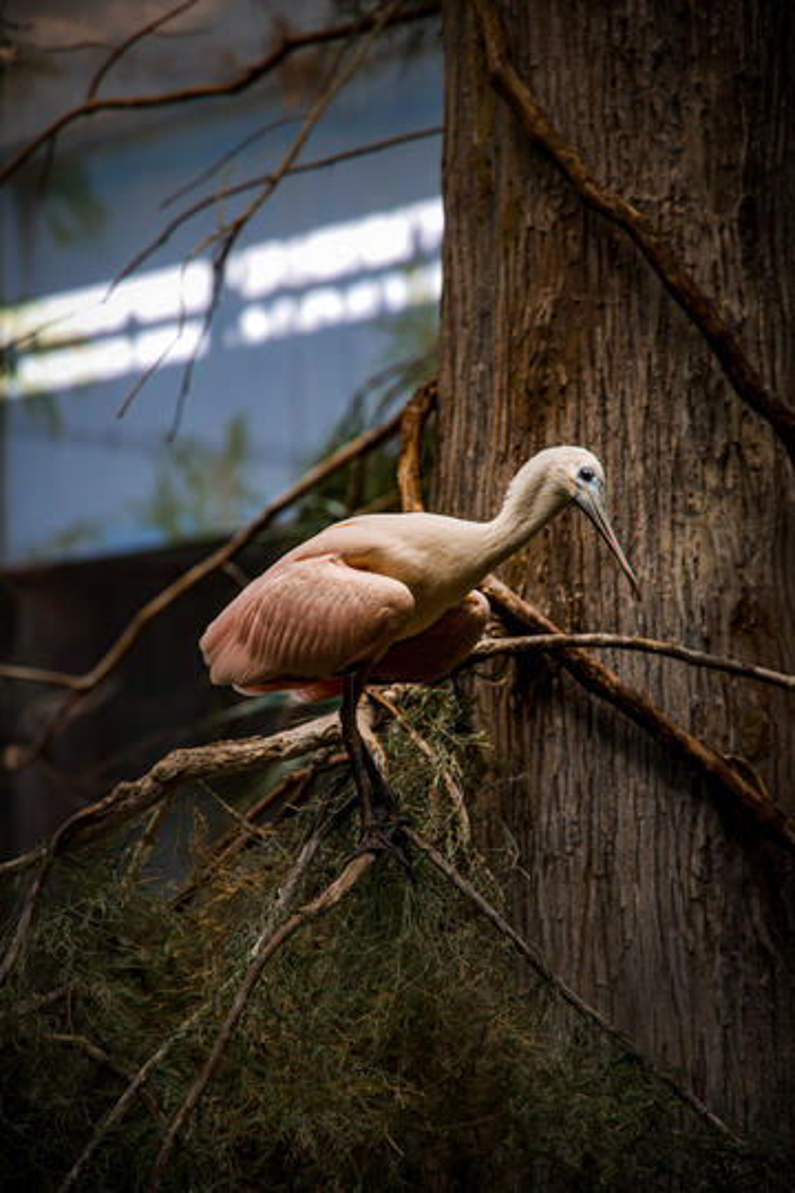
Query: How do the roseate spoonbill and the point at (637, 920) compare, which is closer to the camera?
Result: the roseate spoonbill
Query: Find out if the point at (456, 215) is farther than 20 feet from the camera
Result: no
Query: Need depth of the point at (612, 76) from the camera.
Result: about 9.2 feet
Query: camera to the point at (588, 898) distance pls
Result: about 8.9 feet
